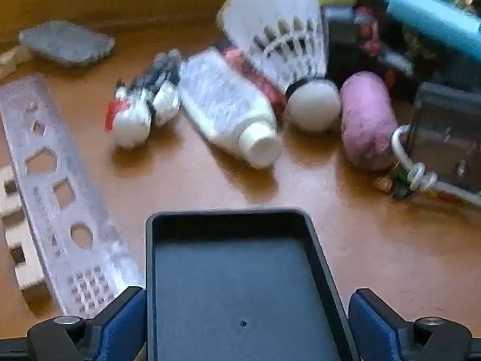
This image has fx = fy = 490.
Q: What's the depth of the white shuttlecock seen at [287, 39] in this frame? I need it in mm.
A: 268 mm
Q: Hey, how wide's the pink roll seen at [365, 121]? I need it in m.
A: 0.027 m
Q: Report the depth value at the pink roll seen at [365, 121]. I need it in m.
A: 0.231 m
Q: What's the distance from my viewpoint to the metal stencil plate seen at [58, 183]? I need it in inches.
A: 9.0 in
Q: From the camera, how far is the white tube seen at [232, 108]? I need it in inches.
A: 10.0 in
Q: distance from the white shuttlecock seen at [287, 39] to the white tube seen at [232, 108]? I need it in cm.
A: 5.3 cm
